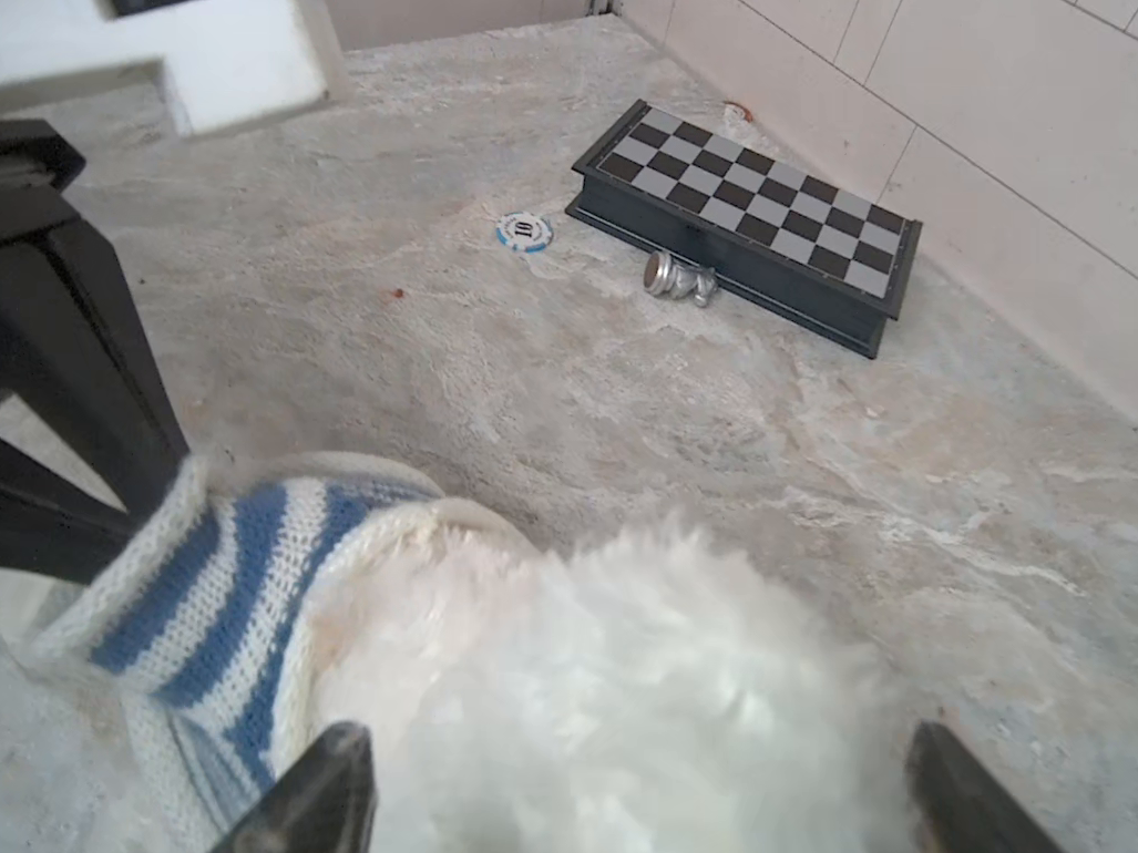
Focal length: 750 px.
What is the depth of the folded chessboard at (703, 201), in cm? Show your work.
Actual size ≈ 24.9 cm
Opposite edges: (590, 148), (906, 295)
Size in the image = √((906 - 590)² + (295 - 148)²) = 349 px
Distance = focal length × actual size / size in the image = 750 × 24.9 / 349 = 53.5 cm
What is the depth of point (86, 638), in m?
0.167
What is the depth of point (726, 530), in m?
0.408
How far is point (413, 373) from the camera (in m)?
0.438
